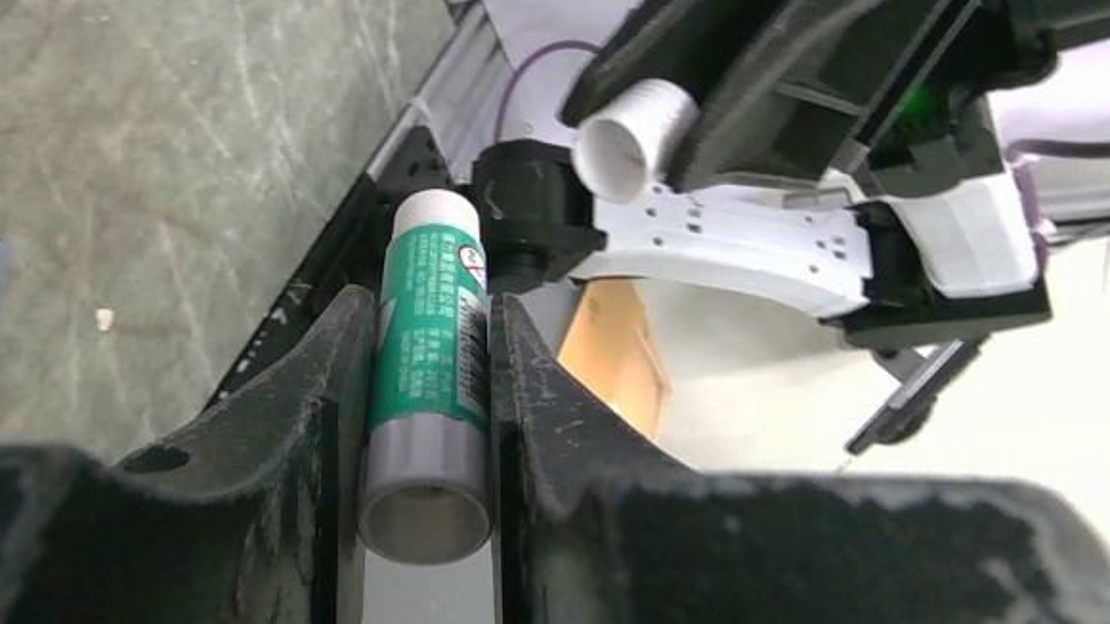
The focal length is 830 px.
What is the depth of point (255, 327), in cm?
45.2
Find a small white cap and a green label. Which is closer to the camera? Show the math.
Small white cap: pixel (629, 136), depth ≈ 16.5 cm
Green label: pixel (432, 291), depth ≈ 14.0 cm
Comparison: 14.0 < 16.5
Closer: green label
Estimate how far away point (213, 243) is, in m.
0.433
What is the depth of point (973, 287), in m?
0.481
